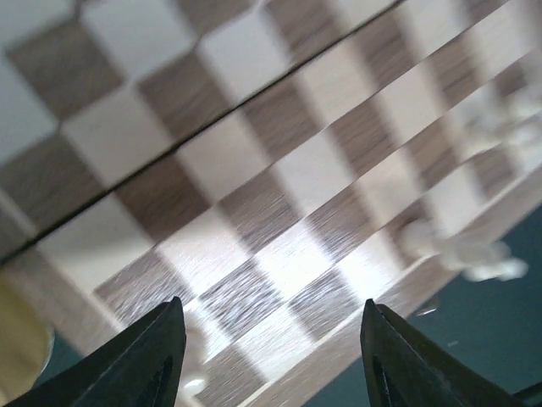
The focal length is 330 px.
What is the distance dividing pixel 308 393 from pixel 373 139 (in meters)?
0.135

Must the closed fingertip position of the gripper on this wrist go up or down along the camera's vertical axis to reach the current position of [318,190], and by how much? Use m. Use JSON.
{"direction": "up", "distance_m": 0.040}

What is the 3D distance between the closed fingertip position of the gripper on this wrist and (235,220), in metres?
0.061

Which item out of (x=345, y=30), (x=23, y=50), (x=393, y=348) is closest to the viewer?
(x=393, y=348)

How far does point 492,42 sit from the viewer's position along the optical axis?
0.171 metres

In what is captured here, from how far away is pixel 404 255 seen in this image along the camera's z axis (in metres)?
0.177

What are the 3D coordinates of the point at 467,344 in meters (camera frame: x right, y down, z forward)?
(0.138, 0.099, 0.234)

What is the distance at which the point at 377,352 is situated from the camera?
82 mm

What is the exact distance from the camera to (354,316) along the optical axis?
175 millimetres

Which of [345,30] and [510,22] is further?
[510,22]

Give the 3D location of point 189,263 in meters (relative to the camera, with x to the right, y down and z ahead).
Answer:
(-0.036, 0.025, 0.145)

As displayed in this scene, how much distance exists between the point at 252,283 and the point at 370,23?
131mm

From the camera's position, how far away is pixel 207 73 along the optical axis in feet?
0.442

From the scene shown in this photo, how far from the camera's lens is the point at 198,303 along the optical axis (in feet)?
0.490

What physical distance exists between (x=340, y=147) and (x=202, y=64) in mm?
71

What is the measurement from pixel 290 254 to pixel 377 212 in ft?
0.162

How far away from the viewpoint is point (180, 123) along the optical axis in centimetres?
13.5

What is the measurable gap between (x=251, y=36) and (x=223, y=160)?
0.053 meters

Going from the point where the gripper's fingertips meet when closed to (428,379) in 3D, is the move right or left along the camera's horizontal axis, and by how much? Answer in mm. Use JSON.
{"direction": "right", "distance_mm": 26}

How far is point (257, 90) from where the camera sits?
0.142 metres

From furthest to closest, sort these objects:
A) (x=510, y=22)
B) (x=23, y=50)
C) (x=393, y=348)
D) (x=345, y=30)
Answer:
(x=510, y=22)
(x=345, y=30)
(x=23, y=50)
(x=393, y=348)

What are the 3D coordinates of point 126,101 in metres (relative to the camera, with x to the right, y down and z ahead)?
(-0.057, -0.041, 0.128)

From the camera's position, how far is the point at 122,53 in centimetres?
12.6

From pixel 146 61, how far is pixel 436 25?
137 mm

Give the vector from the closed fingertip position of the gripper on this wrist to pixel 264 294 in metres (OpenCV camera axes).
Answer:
(-0.004, 0.009, 0.062)

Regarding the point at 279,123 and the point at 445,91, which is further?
the point at 445,91
